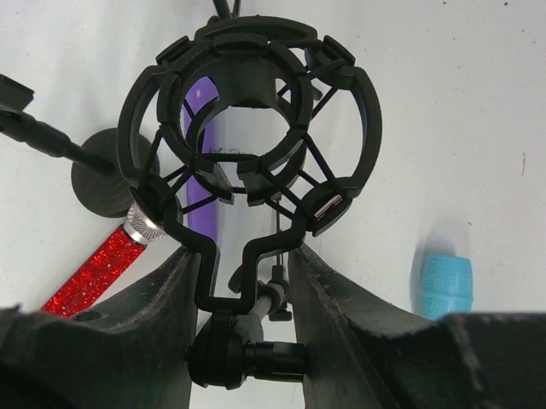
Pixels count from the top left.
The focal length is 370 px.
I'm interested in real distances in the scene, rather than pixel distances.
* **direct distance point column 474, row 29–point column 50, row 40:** 21 in
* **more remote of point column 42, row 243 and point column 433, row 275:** Point column 42, row 243
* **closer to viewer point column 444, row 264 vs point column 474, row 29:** Point column 444, row 264
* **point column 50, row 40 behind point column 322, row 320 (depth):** 16 in
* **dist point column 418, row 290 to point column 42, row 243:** 17 in
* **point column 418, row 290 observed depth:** 15 in
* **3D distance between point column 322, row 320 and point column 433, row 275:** 12 in
